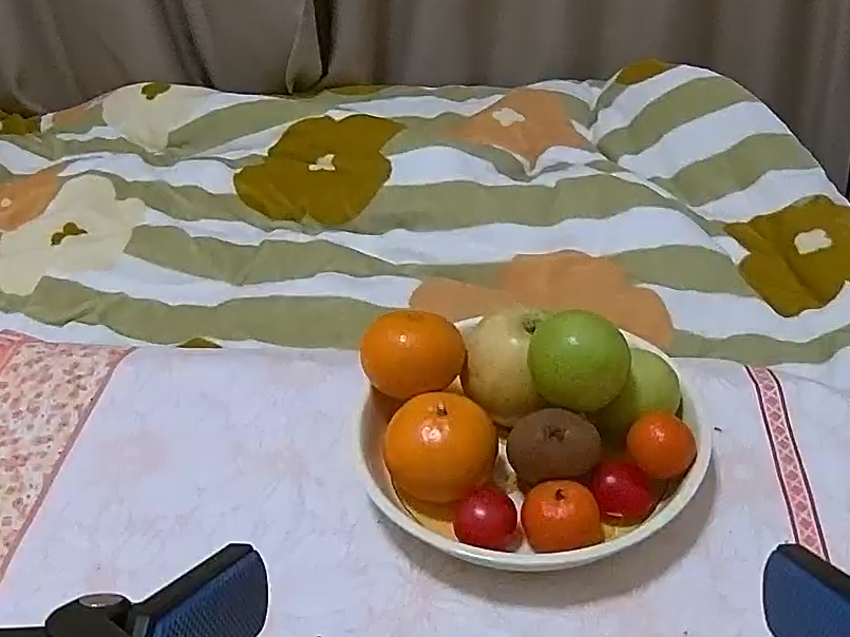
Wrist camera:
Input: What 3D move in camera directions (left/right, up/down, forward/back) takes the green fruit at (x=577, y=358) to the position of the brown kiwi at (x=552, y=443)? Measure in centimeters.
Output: 1.3 left, then 4.2 down, then 1.6 back
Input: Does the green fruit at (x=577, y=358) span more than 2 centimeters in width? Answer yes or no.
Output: Yes.
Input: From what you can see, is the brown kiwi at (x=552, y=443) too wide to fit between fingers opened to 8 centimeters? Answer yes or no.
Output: No.
